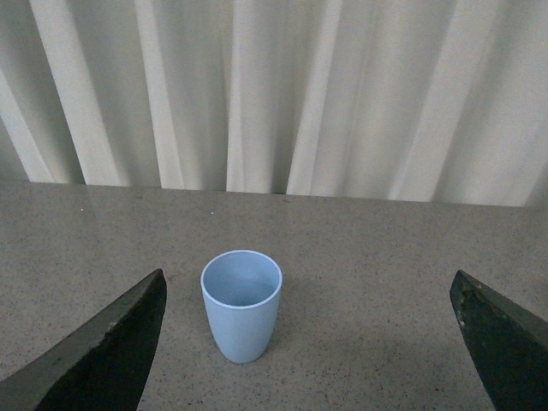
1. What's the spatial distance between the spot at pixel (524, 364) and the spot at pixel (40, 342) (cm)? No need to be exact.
46
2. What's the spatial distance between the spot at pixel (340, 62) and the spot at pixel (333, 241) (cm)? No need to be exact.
29
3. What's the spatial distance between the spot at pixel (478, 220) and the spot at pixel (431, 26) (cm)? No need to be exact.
35
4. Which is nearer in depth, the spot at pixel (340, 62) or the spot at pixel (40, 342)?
spot at pixel (40, 342)
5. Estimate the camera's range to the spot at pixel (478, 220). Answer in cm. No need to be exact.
63
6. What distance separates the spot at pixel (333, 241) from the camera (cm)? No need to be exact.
56
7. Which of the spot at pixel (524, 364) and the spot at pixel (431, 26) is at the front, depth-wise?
spot at pixel (524, 364)
